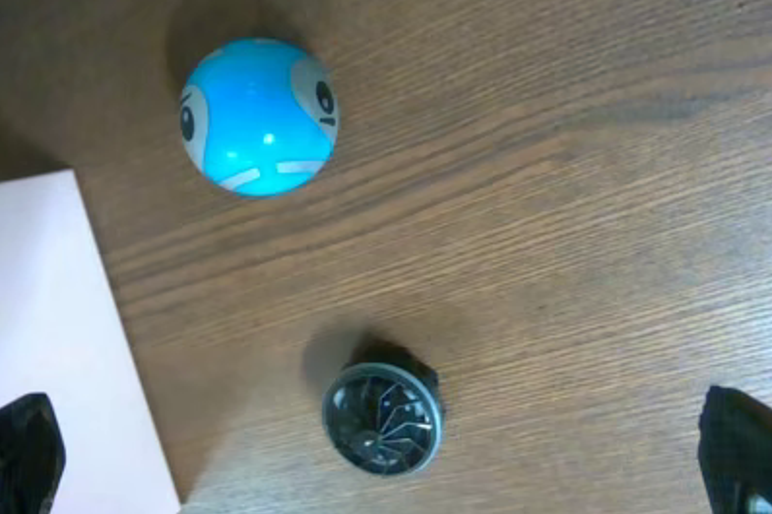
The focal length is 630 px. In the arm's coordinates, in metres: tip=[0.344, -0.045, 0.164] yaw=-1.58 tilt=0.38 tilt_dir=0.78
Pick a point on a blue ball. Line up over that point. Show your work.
Blue ball: pixel (258, 105)
Where the gripper would land: (480, 215)
Error right in the picture ≈ -0.072 m
Error up in the picture ≈ 0.045 m
Picture right, in the arm's axes = (cos(yaw), sin(yaw)) = (cos(-1.58), sin(-1.58)) = (-0.009, -1.000)
Picture up, in the arm's axes = (-sin(yaw), cos(yaw)) = (1.000, -0.009)
Move = error right × picture right + error up × picture up = -0.072 × (-0.009, -1.000) + 0.045 × (1.000, -0.009) = (0.046, 0.072) m
Target = tip + move = (0.344, -0.045) + (0.046, 0.072) = (0.390, 0.027) m
Length of the move = √(0.046² + 0.072²) = 0.085 m
Already lined up (within 0.02 m)? 0.085 ≥ 0.02, so no
